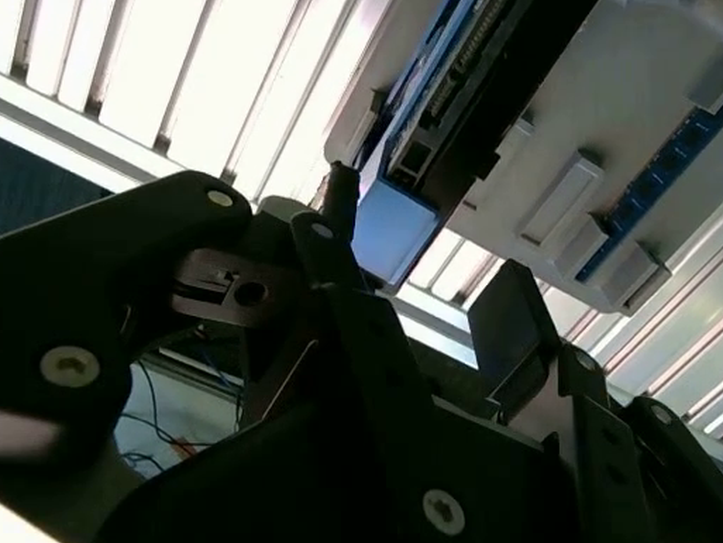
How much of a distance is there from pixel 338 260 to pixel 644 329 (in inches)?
12.28

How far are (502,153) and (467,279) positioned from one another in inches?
3.49

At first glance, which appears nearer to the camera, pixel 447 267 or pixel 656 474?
pixel 656 474

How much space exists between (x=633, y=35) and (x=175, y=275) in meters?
0.259

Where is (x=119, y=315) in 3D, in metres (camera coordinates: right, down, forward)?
(-0.035, 0.006, 0.082)

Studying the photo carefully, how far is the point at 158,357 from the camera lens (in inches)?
50.43

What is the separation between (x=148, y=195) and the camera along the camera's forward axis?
3.91 inches

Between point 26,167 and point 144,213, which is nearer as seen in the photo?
point 144,213

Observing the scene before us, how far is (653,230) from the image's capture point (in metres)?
0.309

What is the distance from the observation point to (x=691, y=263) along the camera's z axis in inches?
12.81

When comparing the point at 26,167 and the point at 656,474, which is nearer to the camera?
the point at 656,474

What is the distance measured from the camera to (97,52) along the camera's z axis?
29.5 cm

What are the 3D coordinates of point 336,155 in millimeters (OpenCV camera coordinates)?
(-13, -63, 305)

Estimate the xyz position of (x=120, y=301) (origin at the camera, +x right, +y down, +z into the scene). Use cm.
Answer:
(-3.5, 0.4, 8.3)

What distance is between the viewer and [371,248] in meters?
0.161

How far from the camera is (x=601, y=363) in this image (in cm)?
36.7

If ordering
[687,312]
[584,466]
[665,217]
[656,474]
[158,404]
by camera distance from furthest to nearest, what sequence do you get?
[158,404] > [687,312] > [665,217] > [656,474] > [584,466]

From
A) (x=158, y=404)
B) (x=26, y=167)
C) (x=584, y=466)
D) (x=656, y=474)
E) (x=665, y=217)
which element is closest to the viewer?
(x=584, y=466)

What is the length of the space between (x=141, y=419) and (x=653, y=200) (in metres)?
1.372

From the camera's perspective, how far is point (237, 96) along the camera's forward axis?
0.986 feet

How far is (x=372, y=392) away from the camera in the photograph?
7.5 cm

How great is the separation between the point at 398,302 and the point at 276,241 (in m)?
0.252
